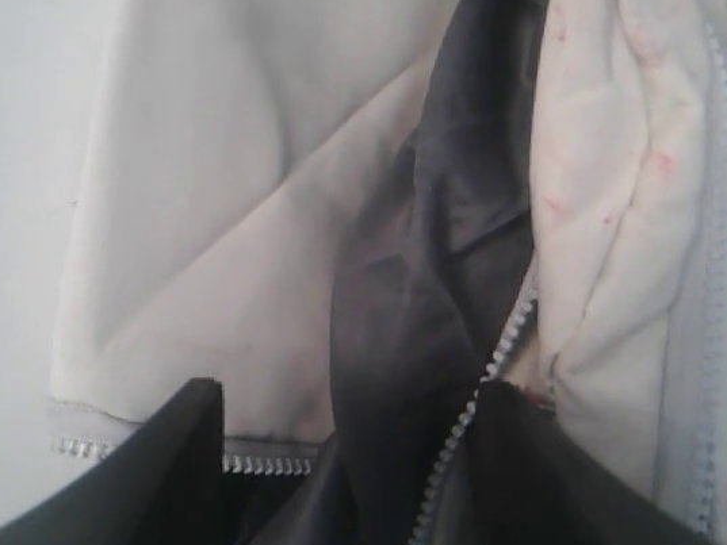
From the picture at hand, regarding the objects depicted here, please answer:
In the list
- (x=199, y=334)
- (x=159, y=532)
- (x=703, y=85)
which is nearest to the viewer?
(x=159, y=532)

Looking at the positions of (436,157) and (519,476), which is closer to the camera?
(519,476)

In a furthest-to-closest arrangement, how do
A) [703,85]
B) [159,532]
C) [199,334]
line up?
[199,334], [703,85], [159,532]

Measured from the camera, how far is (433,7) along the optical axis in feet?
0.667

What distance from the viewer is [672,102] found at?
0.126 m

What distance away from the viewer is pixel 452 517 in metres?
0.161

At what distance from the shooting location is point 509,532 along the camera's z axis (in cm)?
10.0

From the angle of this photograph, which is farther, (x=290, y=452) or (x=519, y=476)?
(x=290, y=452)

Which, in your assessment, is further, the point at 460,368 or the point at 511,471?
the point at 460,368

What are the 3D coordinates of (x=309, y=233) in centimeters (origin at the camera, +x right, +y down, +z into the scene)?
(-1.5, -1.1, 18.1)

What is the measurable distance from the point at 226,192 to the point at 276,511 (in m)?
0.081

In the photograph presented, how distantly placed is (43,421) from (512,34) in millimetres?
153

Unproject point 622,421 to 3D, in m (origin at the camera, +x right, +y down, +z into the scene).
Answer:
(0.050, 0.029, 0.133)

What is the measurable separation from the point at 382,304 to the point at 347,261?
1.7cm

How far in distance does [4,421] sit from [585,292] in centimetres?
14.4

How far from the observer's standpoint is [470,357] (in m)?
0.148

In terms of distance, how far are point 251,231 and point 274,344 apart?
30mm

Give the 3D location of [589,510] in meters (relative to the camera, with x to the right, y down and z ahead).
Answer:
(0.026, 0.027, 0.079)

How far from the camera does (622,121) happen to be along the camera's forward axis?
0.128 meters

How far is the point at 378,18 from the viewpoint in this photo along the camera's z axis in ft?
0.643

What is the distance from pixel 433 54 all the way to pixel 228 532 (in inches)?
5.76

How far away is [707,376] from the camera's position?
0.129 metres

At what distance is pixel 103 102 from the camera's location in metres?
0.160
